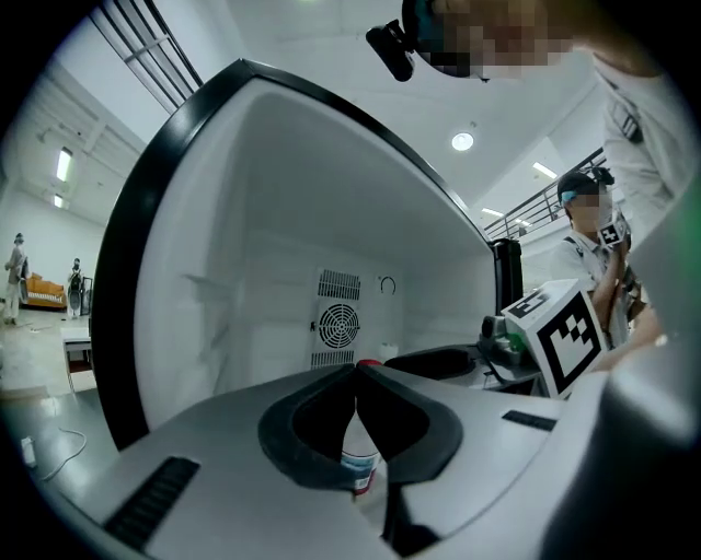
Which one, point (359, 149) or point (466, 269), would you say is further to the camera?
point (466, 269)

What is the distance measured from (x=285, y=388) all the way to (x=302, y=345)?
185 mm

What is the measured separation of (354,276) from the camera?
0.986 ft

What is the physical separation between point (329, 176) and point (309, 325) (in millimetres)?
205

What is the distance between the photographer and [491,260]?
23.3 centimetres

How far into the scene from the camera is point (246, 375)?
0.196 meters

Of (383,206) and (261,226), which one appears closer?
(383,206)

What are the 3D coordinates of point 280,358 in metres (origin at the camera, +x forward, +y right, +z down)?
(0.223, -0.108, 0.112)

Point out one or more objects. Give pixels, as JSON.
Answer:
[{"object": "red-capped bottle", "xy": [362, 469]}]

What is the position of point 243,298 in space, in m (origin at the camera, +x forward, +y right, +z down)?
(0.200, -0.148, 0.020)

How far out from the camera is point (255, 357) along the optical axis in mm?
204

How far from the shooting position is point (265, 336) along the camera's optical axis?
0.214 meters

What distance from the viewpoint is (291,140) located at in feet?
0.271

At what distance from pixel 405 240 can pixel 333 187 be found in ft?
0.446

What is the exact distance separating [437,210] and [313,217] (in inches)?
5.29

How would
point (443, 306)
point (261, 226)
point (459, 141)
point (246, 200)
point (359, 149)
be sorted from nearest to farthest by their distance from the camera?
point (359, 149)
point (246, 200)
point (261, 226)
point (443, 306)
point (459, 141)

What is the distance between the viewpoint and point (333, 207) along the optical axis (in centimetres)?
16.2

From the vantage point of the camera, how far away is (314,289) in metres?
0.257
